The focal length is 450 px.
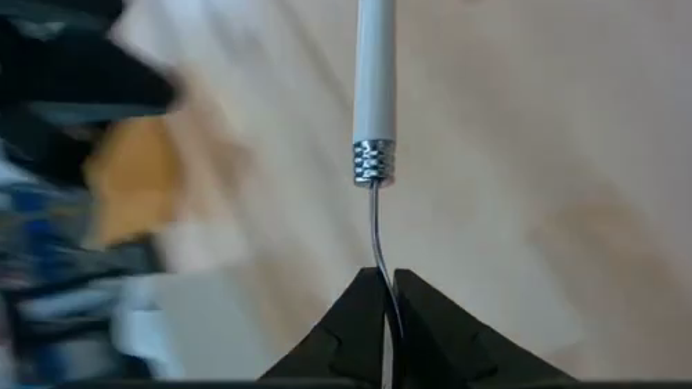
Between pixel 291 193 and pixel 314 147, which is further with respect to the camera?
pixel 291 193

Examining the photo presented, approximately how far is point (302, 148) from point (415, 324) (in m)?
0.243

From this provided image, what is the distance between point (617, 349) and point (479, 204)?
0.081 meters

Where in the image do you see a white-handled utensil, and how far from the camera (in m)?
[375, 51], 0.102 m

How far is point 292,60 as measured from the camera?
12.05 inches

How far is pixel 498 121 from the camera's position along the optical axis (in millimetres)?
198

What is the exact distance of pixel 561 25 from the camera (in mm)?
173

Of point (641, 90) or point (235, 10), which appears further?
point (235, 10)

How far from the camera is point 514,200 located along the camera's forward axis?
197mm

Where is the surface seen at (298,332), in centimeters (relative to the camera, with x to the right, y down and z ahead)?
(-3.8, 10.9, 34.8)

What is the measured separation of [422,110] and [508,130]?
0.049 metres

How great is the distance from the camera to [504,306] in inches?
8.14

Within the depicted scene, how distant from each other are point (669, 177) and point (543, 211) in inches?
1.84

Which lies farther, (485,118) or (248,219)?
(248,219)

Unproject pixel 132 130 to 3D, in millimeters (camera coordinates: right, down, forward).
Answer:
(-228, -68, 478)

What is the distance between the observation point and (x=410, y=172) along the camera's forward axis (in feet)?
0.788

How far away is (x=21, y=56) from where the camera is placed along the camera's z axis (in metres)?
0.171

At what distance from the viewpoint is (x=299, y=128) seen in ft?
1.019
